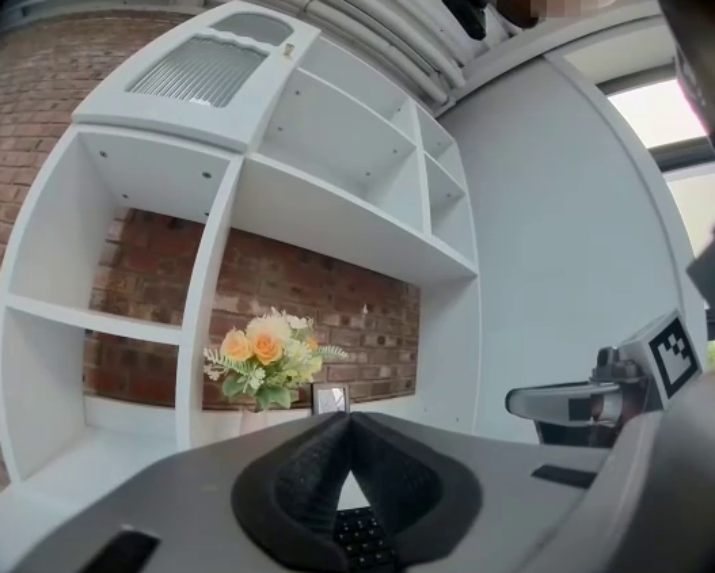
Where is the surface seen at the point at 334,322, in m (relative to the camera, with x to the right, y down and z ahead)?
(-0.072, 0.111, 0.623)

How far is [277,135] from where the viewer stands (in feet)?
1.606

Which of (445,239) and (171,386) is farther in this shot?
(445,239)

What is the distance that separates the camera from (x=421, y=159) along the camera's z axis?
521 mm

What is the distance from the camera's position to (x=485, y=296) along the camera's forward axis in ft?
2.563

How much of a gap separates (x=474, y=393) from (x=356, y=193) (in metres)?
0.732

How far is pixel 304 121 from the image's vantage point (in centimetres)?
45.8

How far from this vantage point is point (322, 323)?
0.598m

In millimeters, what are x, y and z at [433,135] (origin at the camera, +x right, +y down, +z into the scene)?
(311, -625, 726)

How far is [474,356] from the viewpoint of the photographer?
552mm

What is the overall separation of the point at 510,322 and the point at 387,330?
1.584 feet

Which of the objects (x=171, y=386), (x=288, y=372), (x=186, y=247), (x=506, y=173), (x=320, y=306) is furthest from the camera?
(x=506, y=173)

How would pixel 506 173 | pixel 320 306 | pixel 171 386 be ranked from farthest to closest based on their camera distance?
pixel 506 173 → pixel 320 306 → pixel 171 386

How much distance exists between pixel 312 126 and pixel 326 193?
1.067ft

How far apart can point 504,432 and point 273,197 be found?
999 mm

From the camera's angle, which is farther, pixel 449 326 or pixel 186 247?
pixel 449 326

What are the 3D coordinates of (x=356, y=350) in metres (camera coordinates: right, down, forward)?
(-0.004, 0.214, 0.656)

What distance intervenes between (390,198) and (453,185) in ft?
0.868

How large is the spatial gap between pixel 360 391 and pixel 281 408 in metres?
0.300

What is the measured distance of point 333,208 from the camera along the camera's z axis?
1.185 ft

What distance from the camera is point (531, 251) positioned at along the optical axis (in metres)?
0.672

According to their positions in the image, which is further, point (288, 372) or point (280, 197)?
point (280, 197)

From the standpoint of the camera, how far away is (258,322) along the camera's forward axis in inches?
10.22
